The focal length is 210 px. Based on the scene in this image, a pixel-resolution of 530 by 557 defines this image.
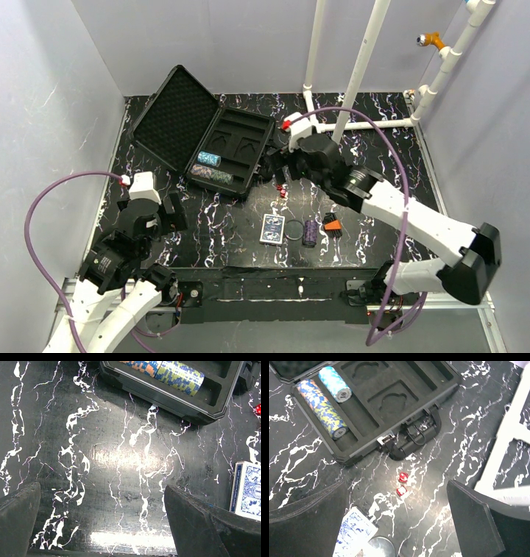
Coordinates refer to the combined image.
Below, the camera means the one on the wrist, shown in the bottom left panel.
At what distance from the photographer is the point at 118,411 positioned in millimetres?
359

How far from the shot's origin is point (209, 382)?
35.2 cm

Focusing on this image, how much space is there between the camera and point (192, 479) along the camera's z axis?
1.214ft

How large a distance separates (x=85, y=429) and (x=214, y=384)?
0.714ft

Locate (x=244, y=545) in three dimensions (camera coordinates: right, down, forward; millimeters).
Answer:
(35, 27, 69)

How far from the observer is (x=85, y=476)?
331mm

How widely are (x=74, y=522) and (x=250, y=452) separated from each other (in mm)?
331

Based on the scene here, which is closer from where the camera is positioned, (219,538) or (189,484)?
(219,538)

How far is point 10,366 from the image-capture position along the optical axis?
12.96 inches

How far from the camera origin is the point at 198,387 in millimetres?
323

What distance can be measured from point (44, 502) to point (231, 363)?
0.370 m

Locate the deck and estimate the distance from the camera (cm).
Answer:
[255, 491], 37.1 cm

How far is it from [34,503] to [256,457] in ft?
1.302

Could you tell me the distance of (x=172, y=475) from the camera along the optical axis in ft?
1.192

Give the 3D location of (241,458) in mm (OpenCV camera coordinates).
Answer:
(194, -1, 397)

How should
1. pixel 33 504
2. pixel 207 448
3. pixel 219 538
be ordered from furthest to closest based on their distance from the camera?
pixel 207 448 > pixel 33 504 > pixel 219 538

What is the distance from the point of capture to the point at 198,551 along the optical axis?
0.324ft

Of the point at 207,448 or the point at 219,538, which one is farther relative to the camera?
the point at 207,448
